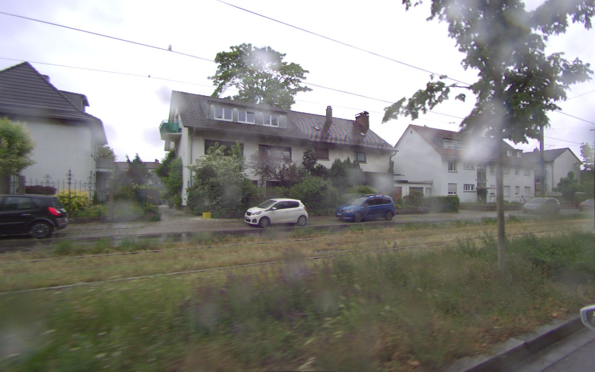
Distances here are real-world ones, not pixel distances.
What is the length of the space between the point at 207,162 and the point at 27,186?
10492 mm

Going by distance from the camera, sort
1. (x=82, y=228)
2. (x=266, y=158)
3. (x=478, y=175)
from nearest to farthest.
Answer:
(x=82, y=228)
(x=266, y=158)
(x=478, y=175)

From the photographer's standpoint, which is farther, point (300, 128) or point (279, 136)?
point (300, 128)

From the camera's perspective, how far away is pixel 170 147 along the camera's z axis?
1148 inches

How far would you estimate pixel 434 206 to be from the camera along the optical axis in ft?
106

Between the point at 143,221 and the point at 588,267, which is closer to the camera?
the point at 588,267

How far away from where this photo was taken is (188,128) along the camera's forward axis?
23072 millimetres

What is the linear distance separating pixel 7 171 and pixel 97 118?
20.9 feet

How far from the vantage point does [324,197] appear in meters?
23.0

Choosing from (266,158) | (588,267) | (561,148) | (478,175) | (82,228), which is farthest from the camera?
(561,148)

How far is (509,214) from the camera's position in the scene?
19.8 m

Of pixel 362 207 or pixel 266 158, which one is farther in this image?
pixel 266 158

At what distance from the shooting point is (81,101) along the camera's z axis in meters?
26.7

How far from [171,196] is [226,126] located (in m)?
7.25

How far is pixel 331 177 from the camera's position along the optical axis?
27256 mm

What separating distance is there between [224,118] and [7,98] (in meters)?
14.2

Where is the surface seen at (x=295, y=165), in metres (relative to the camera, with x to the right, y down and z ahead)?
(-0.41, -1.99, 27.54)

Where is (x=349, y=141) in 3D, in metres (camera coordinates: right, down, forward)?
(4.87, -4.41, 29.93)

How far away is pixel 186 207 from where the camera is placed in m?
22.4

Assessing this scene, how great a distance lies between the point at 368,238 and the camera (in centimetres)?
985

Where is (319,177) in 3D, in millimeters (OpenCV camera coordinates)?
(1481, -789, 22849)

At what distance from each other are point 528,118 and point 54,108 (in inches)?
1055

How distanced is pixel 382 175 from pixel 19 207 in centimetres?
2888
